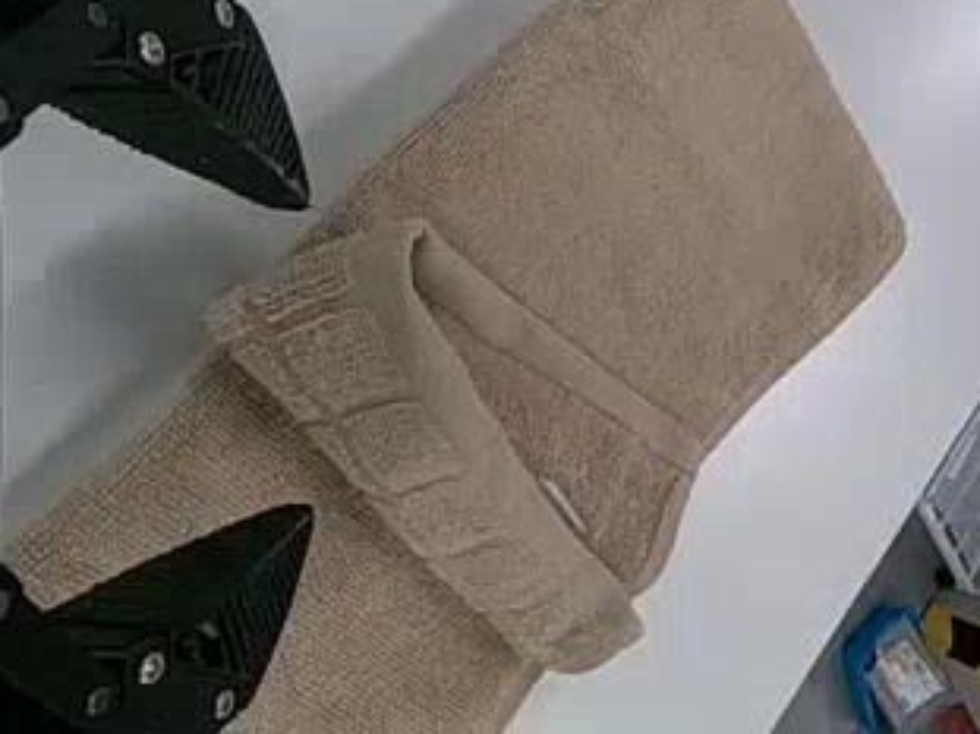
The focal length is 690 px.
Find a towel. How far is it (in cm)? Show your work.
Position in the image: (650, 181)
Opposite edges: (321, 220), (679, 519)
Span in the image = sqrt((679 - 321)^2 + (519 - 220)^2) = 466 px
Actual span ≈ 16.3 cm
Depth = focal length * actual span / span in the image = 690 * 16.3 / 466 = 24.1 cm
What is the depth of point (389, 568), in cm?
21.8
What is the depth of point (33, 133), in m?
0.172
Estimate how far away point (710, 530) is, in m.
0.305
